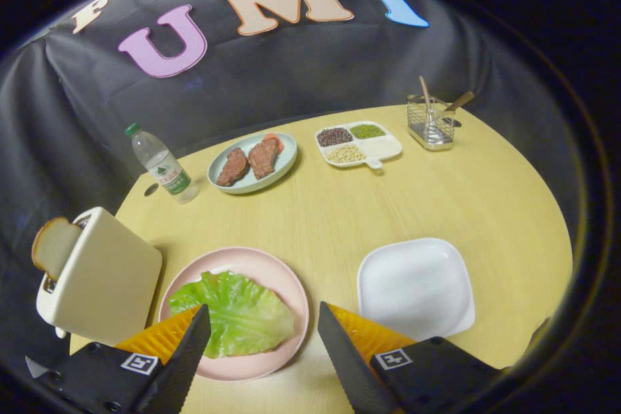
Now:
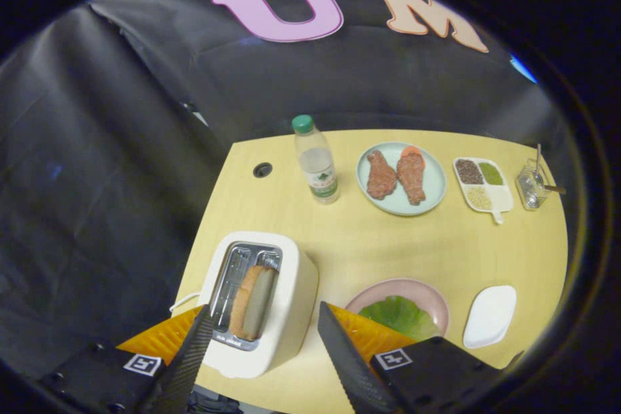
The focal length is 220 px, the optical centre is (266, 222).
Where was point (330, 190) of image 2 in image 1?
[178, 185]
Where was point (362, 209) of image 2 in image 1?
[215, 199]
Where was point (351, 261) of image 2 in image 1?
[193, 244]
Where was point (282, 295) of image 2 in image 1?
[77, 244]
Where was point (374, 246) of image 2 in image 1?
[218, 227]
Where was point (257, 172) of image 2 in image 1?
[147, 192]
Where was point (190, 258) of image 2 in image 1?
hidden
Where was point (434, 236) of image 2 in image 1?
[287, 204]
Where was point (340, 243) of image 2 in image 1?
[187, 231]
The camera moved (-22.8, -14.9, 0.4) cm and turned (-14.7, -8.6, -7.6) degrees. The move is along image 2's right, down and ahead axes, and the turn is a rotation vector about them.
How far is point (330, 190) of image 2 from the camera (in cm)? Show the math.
Same point in image 1: (178, 185)
Lens distortion: too large to triangulate
Estimated depth ≈ 41.5 cm
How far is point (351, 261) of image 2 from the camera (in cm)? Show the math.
Same point in image 1: (193, 244)
Lens distortion: too large to triangulate
Estimated depth ≈ 38.3 cm
